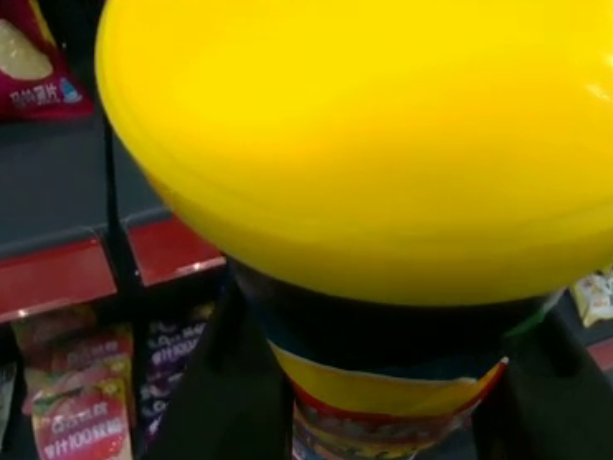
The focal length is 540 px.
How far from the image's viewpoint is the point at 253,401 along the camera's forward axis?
2.94 inches

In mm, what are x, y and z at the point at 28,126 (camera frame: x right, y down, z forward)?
(-239, -89, 474)

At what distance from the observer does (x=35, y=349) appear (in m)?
0.758

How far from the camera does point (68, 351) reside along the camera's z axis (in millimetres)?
759

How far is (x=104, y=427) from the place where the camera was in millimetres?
666

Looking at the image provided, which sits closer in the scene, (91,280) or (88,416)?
(91,280)

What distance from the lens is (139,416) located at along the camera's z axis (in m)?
0.697

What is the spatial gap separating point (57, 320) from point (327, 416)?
0.792m

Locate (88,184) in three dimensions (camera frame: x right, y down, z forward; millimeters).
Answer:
(-161, -33, 406)

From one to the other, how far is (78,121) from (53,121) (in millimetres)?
23

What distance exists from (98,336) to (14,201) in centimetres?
42.4

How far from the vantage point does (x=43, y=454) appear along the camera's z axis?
0.652 m

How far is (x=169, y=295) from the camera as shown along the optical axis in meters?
0.812

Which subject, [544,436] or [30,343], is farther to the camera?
[30,343]

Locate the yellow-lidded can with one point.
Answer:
(390, 402)

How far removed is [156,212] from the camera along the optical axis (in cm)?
36.3

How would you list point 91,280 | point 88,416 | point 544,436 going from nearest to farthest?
point 544,436 → point 91,280 → point 88,416

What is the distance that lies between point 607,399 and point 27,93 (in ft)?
1.625
